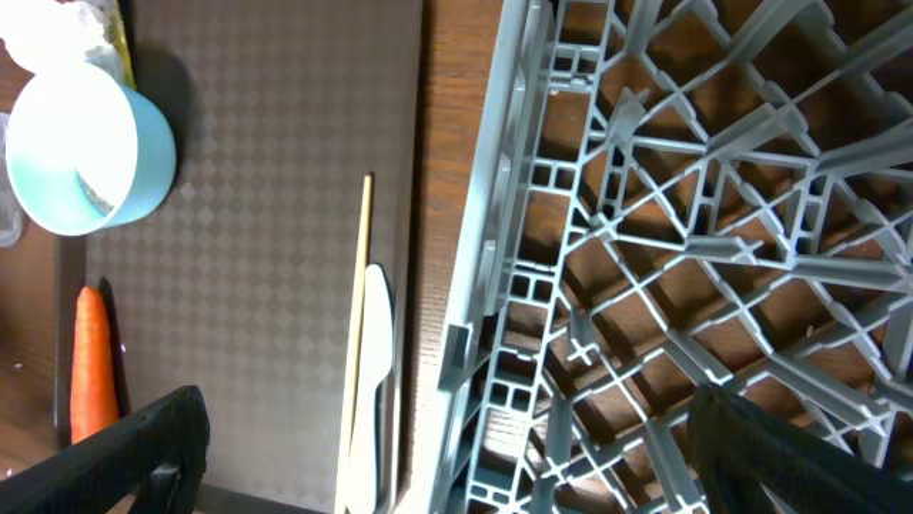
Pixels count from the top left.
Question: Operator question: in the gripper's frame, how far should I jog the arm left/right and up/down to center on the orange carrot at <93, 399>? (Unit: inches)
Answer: left by 11 / down by 7

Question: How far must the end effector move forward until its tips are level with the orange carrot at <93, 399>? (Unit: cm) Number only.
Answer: 20

